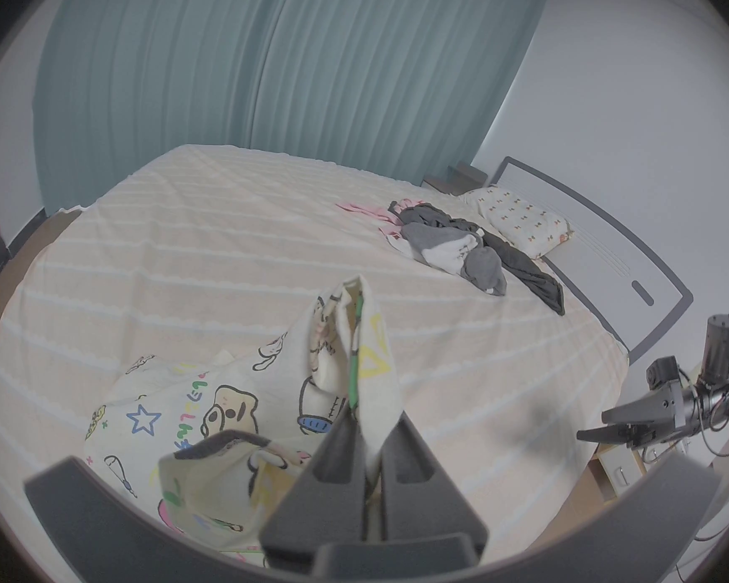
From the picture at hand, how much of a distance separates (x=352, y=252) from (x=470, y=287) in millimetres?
306

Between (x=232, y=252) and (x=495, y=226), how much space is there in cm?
125.6

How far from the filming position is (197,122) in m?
0.808

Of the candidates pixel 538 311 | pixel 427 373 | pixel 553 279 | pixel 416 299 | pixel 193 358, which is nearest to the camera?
pixel 193 358

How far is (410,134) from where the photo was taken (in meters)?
1.289

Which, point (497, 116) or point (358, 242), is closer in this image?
point (358, 242)

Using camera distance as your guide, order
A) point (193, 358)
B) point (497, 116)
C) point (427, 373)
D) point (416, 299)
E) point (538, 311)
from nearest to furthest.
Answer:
point (193, 358) → point (427, 373) → point (416, 299) → point (538, 311) → point (497, 116)

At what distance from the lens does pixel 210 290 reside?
0.917 ft

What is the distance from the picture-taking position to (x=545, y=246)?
0.918 metres

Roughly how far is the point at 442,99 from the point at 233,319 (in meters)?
1.766

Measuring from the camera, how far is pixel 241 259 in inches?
13.53

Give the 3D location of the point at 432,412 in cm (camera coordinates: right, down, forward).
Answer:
(8.7, 15.6, 25.1)

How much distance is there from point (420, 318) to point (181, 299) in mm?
379

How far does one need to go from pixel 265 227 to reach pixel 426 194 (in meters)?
0.999

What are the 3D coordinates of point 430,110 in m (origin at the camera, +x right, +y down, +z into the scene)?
(0.454, -1.263, 1.187)

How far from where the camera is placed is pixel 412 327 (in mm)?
355

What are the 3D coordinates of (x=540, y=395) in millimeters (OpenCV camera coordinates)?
(332, 201, 315)

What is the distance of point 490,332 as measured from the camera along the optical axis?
0.404m

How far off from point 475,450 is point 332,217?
1.847 feet

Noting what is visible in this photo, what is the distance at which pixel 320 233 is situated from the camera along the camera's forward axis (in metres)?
0.474

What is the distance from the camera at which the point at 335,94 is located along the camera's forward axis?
0.963 m

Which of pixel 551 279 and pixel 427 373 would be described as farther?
pixel 551 279
